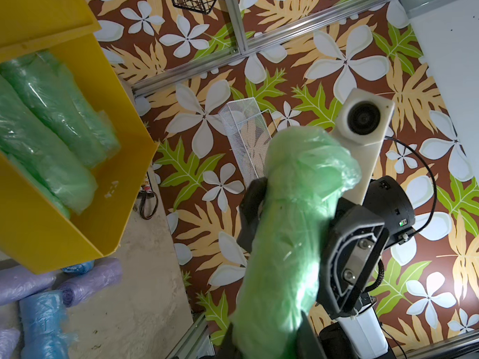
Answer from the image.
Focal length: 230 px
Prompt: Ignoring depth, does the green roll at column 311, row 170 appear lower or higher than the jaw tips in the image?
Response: higher

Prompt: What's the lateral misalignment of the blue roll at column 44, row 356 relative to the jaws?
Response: left 11 inches

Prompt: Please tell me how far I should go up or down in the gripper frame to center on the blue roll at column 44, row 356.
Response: down 8 inches

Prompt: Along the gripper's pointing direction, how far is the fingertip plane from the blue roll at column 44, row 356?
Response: 4 inches

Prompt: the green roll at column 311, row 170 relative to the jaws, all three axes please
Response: right 1 inch, up 2 inches and forward 1 inch

